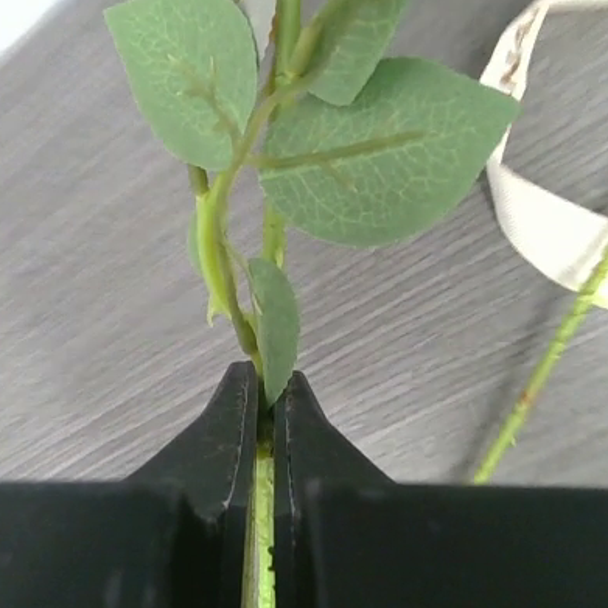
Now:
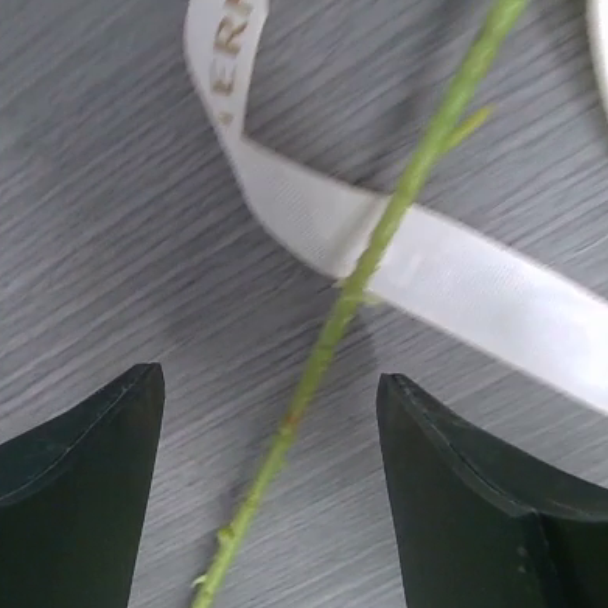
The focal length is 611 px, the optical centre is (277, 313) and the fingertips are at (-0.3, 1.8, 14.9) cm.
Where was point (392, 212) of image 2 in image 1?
out of view
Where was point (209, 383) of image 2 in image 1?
[453, 370]
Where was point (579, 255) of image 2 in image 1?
out of view
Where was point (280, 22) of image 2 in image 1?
[536, 93]
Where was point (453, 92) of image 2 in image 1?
out of view
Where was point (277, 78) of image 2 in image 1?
[531, 133]
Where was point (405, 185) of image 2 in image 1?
out of view
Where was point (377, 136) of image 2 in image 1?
out of view
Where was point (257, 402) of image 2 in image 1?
[493, 389]
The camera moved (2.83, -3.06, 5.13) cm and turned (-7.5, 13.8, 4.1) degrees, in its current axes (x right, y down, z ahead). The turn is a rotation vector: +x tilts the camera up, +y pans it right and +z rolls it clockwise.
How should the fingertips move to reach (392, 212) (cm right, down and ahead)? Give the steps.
Same point in image 1: out of view, so can't triangulate
Depth by eye: about 14.7 cm
Right of the camera = (x - centre x) * depth / focal length = (392 - 277) * 14.7 / 611 = 2.8 cm
Down from the camera = (y - centre y) * depth / focal length = (212 - 313) * 14.7 / 611 = -2.4 cm
From the fingertips = (right, down, depth) - fingertips = (2.8, -2.4, 14.7) - (-0.3, 1.8, 14.9) = (3.1, -4.2, -0.2) cm
Between the fingers? no
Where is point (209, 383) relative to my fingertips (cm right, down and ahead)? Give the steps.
Same point in image 1: (453, 370)
Lens distortion: small
Corrected for the turn = (453, 370) rotated by (7.5, -13.8, -4.1) degrees = (302, 282)
Disparity in y = 282 - 383 = -101 px
Pixels from centre = 282 - 313 = -31 px
Depth = (focal length * move down - pixels from centre * move ahead) / disparity = (611 * (-3.06) - (-31) * 5.13) / (-101) = (-1869.66 - (-159.03)) / (-101) = -1710.63 / (-101) = 16.9 cm
Right of the camera = (x - centre x) * depth / focal length = (209 - 277) * 16.9 / 611 = -1.9 cm
Down from the camera = (y - centre y) * depth / focal length = (383 - 313) * 16.9 / 611 = 1.9 cm
From the fingertips = (right, down, depth) - fingertips = (-1.9, 1.9, 16.9) - (-0.3, 1.8, 14.9) = (-1.6, 0.1, 2.0) cm
Between the fingers? maybe
